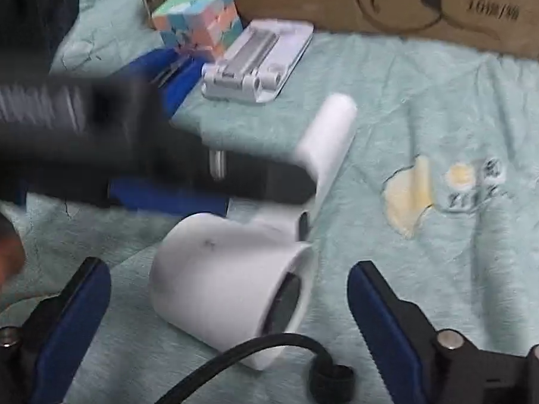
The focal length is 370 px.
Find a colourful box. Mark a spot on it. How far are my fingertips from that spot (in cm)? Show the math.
Where the fingertips would meet: at (230, 261), depth ≈ 12.9 cm
Colourful box: at (196, 20), depth ≈ 27.4 cm
Forward = object depth - fingertip depth = 27.4 - 12.9 = 14.5 cm
Right of the fingertips ≈ -2.6 cm
Down from the fingertips ≈ -14.7 cm
Distance = sqrt(forward^2 + right^2 + down^2) = sqrt(14.5^2 + (-2.6)^2 + (-14.7)^2) = 20.8 cm
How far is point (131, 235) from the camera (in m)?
0.196
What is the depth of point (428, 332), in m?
0.072
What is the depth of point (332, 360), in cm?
12.3
